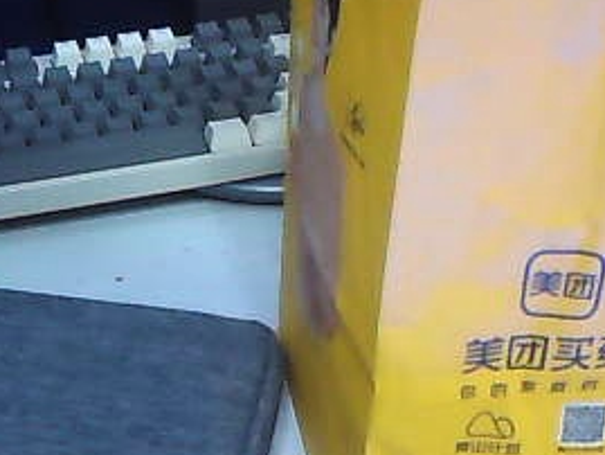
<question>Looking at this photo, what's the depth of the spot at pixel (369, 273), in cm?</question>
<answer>Its depth is about 26.9 centimetres.</answer>
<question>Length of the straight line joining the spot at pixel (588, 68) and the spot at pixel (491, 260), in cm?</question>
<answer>That's roughly 5.0 centimetres.</answer>
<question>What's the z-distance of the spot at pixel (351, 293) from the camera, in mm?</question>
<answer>The depth is 291 millimetres.</answer>
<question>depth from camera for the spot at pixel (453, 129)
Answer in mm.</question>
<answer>The camera is 238 millimetres from the spot at pixel (453, 129).</answer>
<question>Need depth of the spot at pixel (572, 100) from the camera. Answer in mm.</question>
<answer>Close to 238 millimetres.</answer>
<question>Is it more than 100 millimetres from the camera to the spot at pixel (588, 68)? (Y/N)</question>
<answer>Y</answer>
